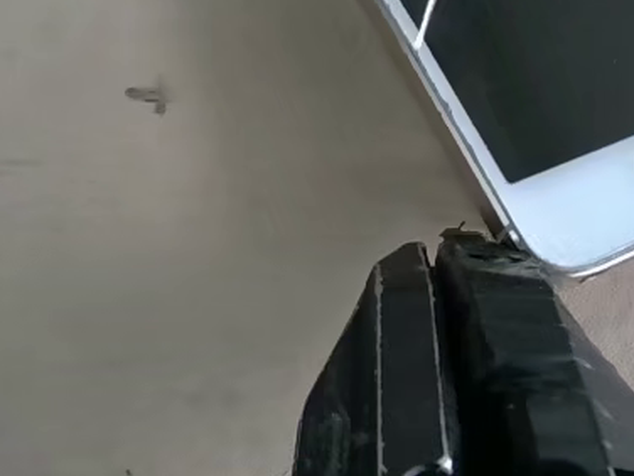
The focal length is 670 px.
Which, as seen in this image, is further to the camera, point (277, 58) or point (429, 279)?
point (277, 58)

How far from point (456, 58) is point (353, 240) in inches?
1.32

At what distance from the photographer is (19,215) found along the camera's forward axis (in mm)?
118

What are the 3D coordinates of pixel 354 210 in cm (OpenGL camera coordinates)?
(0.6, 0.5, -11.1)

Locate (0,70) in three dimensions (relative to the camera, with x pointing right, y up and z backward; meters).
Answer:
(-0.058, 0.031, -0.126)

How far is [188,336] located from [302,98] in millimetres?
45

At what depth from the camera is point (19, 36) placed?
128 mm

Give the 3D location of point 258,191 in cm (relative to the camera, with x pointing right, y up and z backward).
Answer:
(-1.0, 0.8, -11.5)

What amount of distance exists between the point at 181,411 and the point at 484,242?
0.054 meters

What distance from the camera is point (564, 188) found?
0.092m

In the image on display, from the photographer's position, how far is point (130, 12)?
5.02 inches

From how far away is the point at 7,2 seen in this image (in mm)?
130

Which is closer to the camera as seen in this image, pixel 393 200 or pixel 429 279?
pixel 429 279

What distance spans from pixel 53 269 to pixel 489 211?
72 millimetres

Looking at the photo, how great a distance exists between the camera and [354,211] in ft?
0.365

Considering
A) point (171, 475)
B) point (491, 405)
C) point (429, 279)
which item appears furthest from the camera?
point (171, 475)

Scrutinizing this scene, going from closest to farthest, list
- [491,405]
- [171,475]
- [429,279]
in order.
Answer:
1. [491,405]
2. [429,279]
3. [171,475]

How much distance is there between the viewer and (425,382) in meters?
0.064

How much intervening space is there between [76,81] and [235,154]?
34 millimetres

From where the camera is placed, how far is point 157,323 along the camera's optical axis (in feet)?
0.362

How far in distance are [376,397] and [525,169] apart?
0.046 metres

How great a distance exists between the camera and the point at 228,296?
0.111 metres
